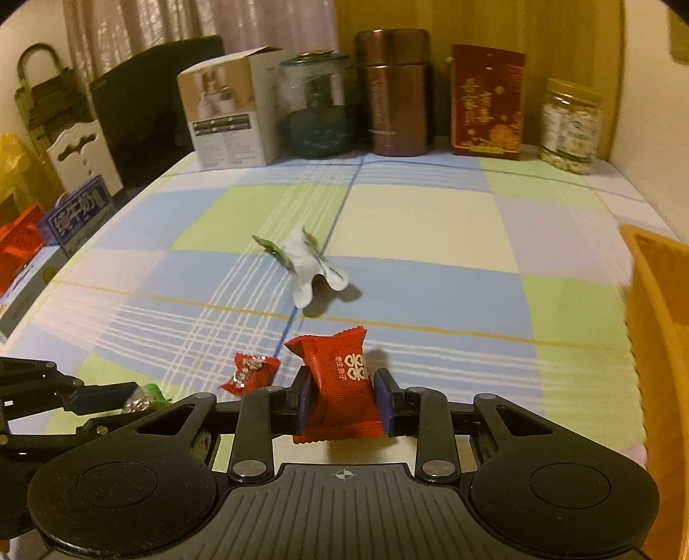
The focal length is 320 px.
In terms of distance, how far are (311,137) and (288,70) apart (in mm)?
110

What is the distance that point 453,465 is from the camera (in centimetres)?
5.8

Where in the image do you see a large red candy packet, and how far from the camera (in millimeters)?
[345, 388], 129 millimeters

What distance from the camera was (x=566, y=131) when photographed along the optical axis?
33.4 cm

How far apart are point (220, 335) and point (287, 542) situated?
0.204 m

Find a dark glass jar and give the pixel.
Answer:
(319, 108)

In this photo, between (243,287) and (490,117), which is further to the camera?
(490,117)

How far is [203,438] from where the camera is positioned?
7.2 cm

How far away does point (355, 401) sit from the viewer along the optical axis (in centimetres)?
12.7

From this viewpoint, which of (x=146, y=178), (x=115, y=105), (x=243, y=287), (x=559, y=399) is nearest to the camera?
(x=559, y=399)

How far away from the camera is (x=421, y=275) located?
24.6 centimetres

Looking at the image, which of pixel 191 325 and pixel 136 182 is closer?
pixel 191 325

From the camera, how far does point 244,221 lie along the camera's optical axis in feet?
1.123

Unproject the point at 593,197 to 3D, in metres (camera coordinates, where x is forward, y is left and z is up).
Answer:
(0.318, -0.335, 0.135)

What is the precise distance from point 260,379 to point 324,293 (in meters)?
0.087

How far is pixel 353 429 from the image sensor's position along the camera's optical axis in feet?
0.406

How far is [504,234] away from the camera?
274 mm

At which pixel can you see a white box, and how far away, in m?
[233, 116], 0.402 m

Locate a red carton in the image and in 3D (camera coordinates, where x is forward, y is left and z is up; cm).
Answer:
[487,101], at (34.9, -19.8, 26.9)

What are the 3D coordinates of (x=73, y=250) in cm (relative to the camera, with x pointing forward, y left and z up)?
(62.1, 70.2, 12.5)

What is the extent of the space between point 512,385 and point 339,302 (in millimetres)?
133

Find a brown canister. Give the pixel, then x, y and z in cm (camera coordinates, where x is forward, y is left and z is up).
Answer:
[394, 93], at (37.1, -7.1, 27.9)
